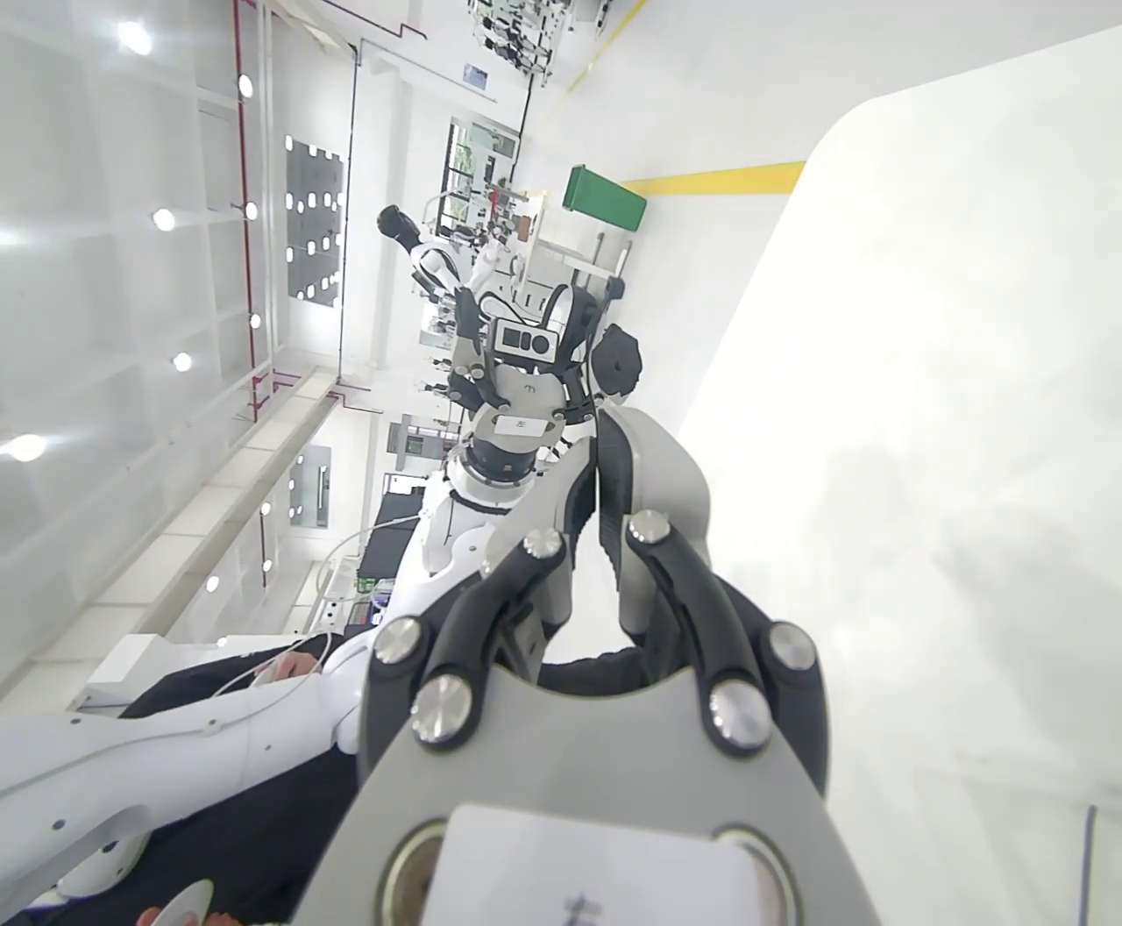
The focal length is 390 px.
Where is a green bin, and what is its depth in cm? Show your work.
Location: (590, 194)
Edge pixels: (567, 184), (643, 211)
Span in the image = sqrt((643 - 567)**2 + (211 - 184)**2) = 81 px
Physical span ~ 48.0 cm
Depth = focal length * physical span / span in the image = 390 * 48.0 / 81 = 231.1 cm
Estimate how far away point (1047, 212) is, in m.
0.22
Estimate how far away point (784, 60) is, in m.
1.50
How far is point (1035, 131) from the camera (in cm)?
23.4
